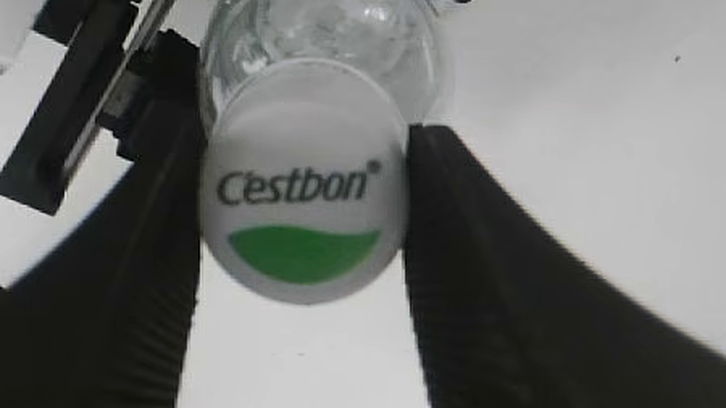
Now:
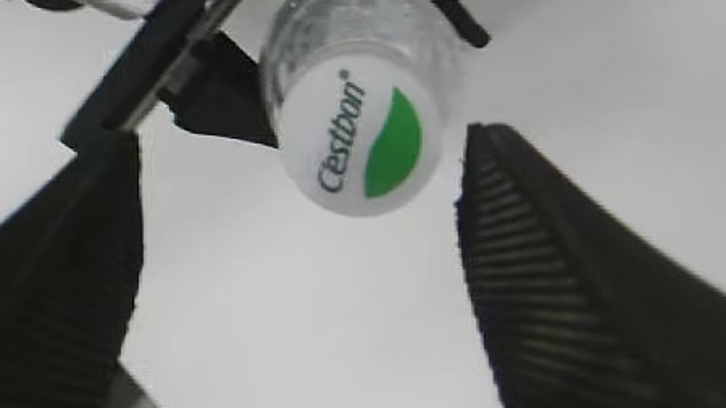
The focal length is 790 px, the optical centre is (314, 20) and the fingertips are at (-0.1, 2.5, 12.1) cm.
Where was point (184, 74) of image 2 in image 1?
[125, 93]
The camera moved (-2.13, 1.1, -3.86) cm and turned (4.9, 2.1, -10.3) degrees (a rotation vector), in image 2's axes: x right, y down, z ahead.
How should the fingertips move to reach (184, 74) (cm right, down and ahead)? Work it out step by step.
Same point in image 1: (125, 93)
Lens distortion: small
Without the rotation = (125, 93) rotated by (-4.9, -2.1, 10.3) degrees = (76, 124)
Parallax in x = 76 - 184 = -108 px
Pixels from centre = 76 - 314 = -238 px
Depth = (focal length × move right - pixels from centre × move ahead) / parallax = (790 × (-2.13) - (-238) × (-3.86)) / (-108) = (-1682.7 - 918.68) / (-108) = -2601.38 / (-108) = 24.1 cm
Right of the camera = (x - centre x) × depth / focal length = (184 - 314) × 24.1 / 790 = -4.0 cm
Down from the camera = (y - centre y) × depth / focal length = (74 - 20) × 24.1 / 790 = 1.6 cm
Offset = (right, down, depth) - fingertips = (-4.0, 1.6, 24.1) - (-0.1, 2.5, 12.1) = (-3.9, -0.9, 12.0) cm
Between the fingers? no
